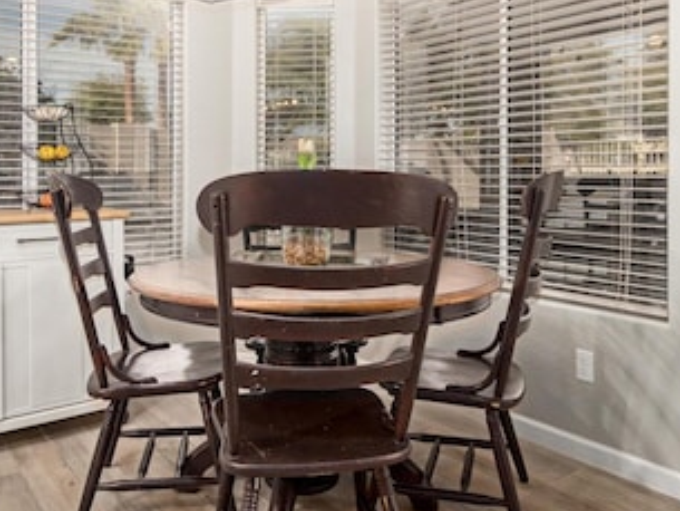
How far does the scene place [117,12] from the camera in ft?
11.5

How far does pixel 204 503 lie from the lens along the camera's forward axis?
241 cm

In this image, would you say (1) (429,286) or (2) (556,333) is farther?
(2) (556,333)

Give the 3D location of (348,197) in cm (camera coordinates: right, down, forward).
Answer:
(2, -13, 149)

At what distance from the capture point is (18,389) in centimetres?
287

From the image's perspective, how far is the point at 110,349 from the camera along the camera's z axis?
3202mm

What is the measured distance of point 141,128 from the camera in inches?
145

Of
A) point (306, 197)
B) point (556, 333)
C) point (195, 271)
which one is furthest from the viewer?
point (556, 333)

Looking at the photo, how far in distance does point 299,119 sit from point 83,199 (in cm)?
199

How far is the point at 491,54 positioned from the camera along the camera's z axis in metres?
3.20

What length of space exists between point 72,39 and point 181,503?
2.32m

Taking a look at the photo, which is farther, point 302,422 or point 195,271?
point 195,271

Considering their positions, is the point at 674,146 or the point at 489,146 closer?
the point at 674,146

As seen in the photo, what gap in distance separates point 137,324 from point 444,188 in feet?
8.85

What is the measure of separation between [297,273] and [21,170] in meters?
2.38

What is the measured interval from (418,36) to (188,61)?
4.24ft

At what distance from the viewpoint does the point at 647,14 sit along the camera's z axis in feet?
8.23

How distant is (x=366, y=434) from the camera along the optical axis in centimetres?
176

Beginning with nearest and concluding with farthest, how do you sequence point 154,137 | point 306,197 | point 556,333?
point 306,197, point 556,333, point 154,137

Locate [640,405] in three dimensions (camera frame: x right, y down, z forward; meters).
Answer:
(1.11, 0.54, 2.66)

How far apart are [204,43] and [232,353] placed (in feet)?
8.85

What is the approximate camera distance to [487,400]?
2068 mm

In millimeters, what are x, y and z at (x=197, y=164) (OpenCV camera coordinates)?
(-818, -530, 3848)
